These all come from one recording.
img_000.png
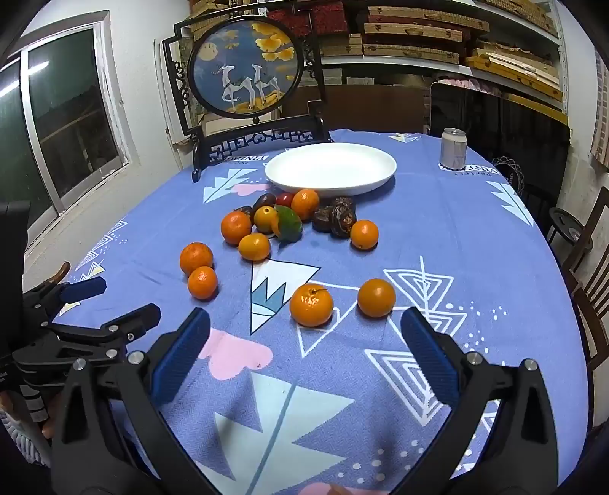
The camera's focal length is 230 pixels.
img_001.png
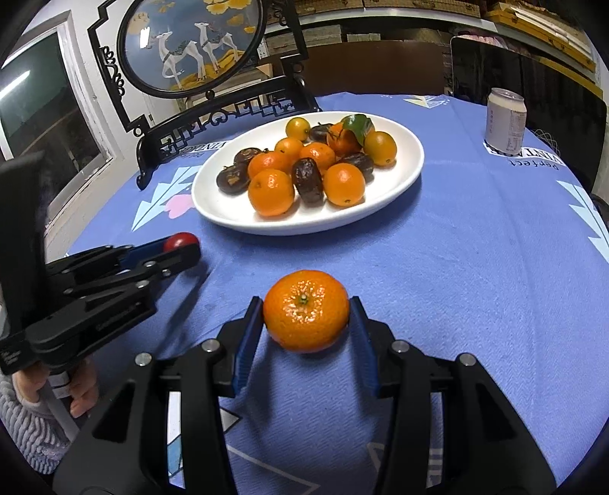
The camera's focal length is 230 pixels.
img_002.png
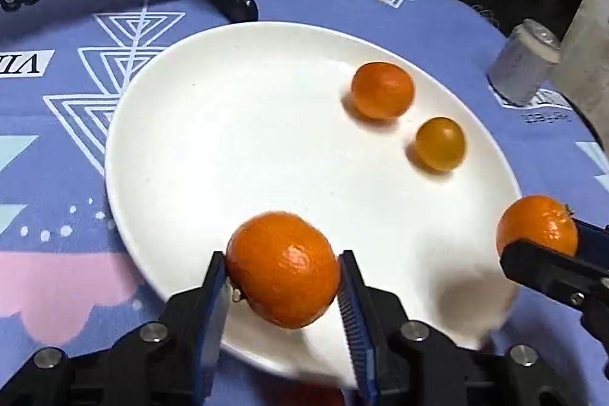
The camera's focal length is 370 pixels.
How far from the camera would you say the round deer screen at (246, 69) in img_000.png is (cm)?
47.3 cm
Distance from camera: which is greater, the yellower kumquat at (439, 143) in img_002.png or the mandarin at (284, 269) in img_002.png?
the yellower kumquat
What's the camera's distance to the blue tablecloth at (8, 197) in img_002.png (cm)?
16.5 cm
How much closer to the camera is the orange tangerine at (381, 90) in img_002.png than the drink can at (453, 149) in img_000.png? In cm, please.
17.3 cm
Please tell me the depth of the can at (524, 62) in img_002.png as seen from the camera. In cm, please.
32.9 cm
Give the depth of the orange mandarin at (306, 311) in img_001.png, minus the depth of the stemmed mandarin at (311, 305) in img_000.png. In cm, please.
-9.6 cm
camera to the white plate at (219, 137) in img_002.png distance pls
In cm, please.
22.2 cm
